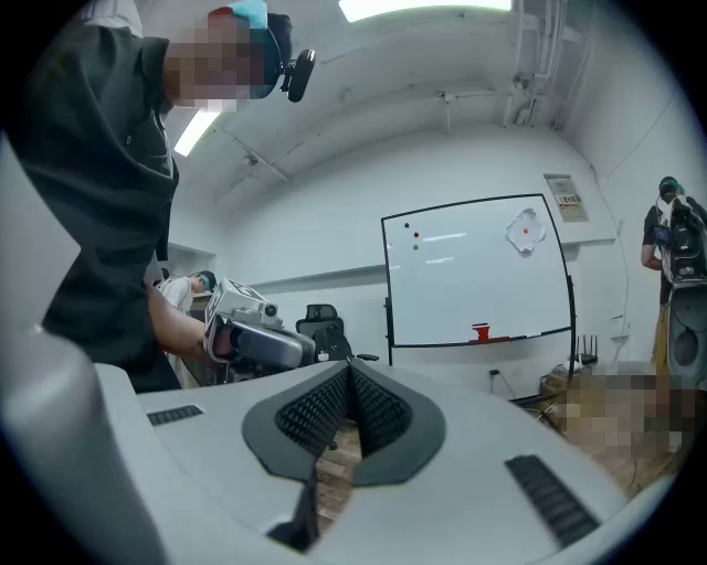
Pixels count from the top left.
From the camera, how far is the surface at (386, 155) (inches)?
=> 68.2in.
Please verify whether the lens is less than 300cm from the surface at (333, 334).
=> Yes.
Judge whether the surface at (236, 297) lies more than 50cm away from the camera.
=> No.
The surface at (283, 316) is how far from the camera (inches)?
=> 83.0in.
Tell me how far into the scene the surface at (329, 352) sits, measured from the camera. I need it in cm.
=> 128.7cm.
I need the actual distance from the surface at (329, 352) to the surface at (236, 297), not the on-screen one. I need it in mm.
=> 1232mm.
